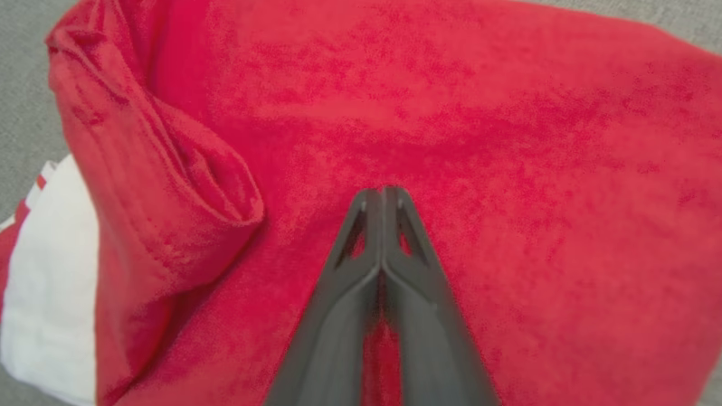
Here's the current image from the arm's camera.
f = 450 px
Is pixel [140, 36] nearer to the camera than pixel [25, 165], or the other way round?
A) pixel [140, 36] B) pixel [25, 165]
A) pixel [140, 36]
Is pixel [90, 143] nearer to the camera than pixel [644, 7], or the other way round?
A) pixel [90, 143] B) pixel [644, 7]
A) pixel [90, 143]
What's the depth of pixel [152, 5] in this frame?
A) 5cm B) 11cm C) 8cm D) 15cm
D) 15cm
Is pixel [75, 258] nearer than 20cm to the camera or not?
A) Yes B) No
A) Yes
